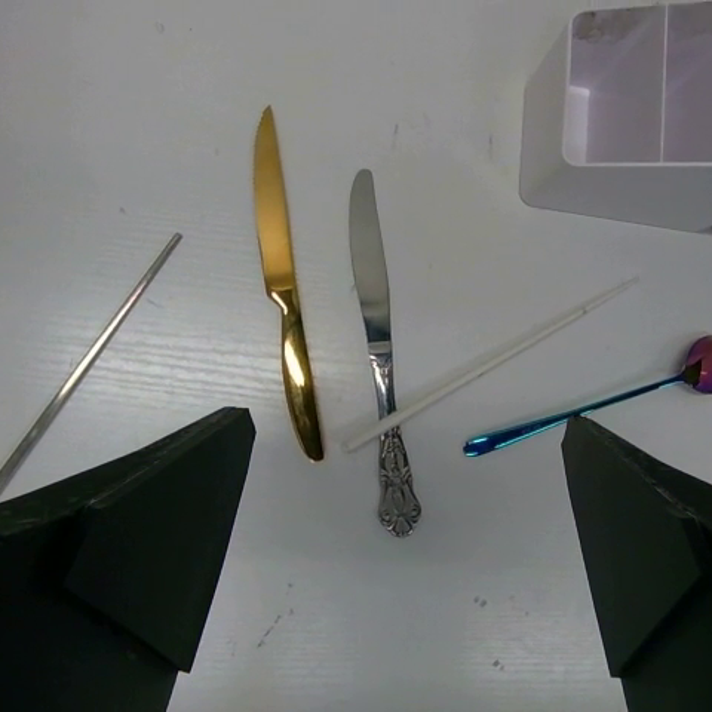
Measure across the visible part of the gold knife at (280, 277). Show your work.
True size ≈ 20.3 cm
Edge pixels: (258, 124), (306, 454)
Size in the image = √((306 - 258)² + (454 - 124)²) = 333 px
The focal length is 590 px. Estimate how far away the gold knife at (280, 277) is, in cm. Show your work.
Distance = focal length × true size / size in the image = 590 × 20.3 / 333 = 36.0 cm
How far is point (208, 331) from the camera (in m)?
0.342
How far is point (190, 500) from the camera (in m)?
0.114
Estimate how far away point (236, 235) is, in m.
0.349
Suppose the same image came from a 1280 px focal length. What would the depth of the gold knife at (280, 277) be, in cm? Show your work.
Distance = focal length × true size / size in the image = 1280 × 20.3 / 333 = 78.0 cm
